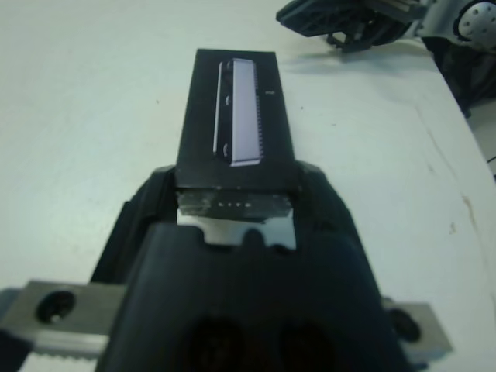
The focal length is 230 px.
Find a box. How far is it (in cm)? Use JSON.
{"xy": [236, 166], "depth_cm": 10.3}
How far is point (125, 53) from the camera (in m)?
0.238
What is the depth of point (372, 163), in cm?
18.3
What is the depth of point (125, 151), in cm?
17.6
